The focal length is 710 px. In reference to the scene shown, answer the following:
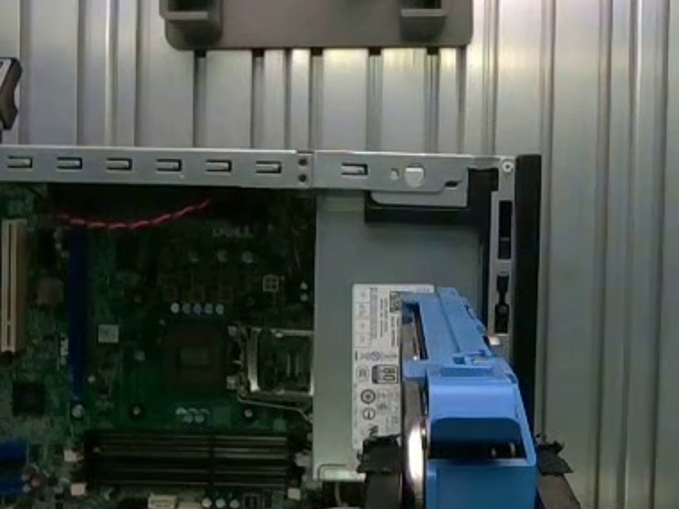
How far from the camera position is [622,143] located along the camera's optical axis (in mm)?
467

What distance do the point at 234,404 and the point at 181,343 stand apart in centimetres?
5.4

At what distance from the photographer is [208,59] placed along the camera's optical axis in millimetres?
487

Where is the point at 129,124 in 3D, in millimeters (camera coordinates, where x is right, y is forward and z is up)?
(-143, 496, 90)

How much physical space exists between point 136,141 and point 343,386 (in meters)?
0.255

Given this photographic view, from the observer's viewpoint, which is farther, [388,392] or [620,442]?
[620,442]

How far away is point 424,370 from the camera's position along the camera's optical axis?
154mm

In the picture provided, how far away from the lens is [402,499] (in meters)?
0.134

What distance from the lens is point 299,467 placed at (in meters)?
0.482

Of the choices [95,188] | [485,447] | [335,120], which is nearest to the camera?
[485,447]

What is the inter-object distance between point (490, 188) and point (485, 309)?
56 mm

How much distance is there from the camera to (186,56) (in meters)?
0.489

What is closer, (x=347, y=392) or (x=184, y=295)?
(x=347, y=392)

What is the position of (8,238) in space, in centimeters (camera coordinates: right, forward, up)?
(-21.2, 47.8, 1.1)

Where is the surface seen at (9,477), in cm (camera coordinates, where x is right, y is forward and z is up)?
(-21.8, 50.2, -14.8)

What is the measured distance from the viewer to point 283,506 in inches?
19.26

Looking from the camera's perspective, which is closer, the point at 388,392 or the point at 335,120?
the point at 388,392

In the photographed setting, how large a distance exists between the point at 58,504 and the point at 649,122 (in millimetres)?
478

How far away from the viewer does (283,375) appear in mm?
480

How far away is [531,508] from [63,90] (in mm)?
460

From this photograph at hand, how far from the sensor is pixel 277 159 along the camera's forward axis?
0.315 meters

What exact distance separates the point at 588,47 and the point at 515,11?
5.6cm

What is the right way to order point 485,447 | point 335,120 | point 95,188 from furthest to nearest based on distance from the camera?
point 335,120 → point 95,188 → point 485,447
